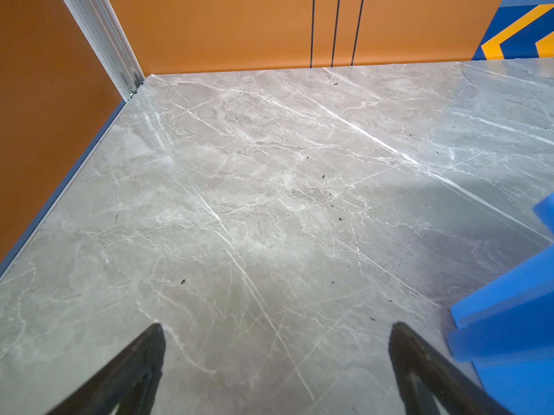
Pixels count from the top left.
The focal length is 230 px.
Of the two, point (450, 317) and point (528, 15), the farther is point (528, 15).
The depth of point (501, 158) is 24.5 centimetres.
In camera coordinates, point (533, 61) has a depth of 34.5 centimetres.
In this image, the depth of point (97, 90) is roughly 39.3 centimetres.
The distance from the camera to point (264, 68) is 42.9 centimetres.
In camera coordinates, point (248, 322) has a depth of 17.6 centimetres.
